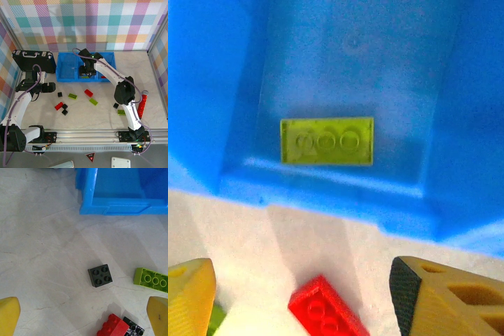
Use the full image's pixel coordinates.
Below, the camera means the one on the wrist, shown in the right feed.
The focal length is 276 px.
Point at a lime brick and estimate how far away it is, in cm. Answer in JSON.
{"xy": [326, 141], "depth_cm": 19.4}
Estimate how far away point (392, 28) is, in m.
0.185
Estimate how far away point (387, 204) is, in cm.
16.2
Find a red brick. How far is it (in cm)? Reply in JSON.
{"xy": [322, 315], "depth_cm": 20.3}
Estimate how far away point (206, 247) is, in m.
0.235
